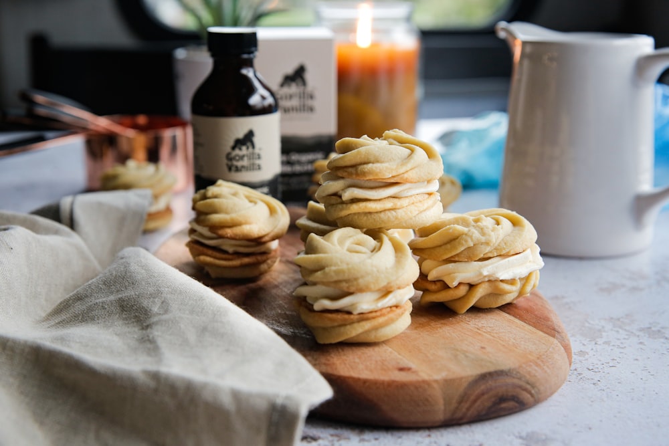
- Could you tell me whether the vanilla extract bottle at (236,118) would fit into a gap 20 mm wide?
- no
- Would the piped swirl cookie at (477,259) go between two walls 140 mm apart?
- yes
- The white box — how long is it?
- roughly 118 mm
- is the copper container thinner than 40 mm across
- no
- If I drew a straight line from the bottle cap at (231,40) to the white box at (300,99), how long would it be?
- roughly 120 mm
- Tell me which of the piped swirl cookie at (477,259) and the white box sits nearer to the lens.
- the piped swirl cookie
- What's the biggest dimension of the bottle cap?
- roughly 29 mm
